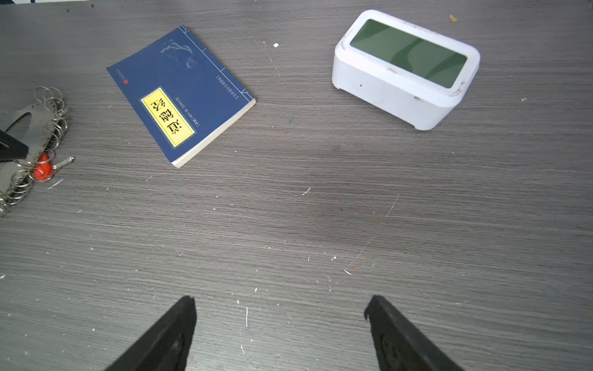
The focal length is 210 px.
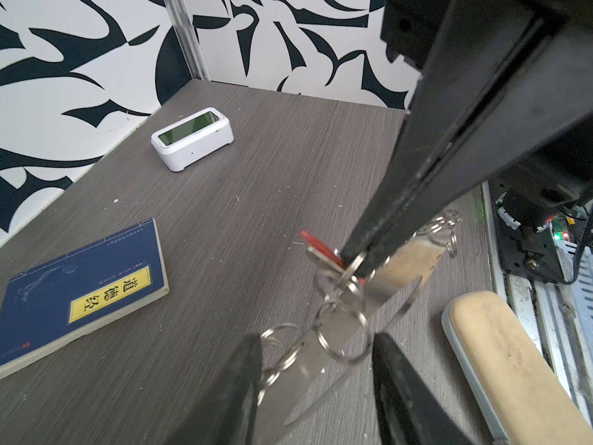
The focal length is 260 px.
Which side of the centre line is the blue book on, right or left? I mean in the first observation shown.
left
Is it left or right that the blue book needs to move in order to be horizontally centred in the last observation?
right
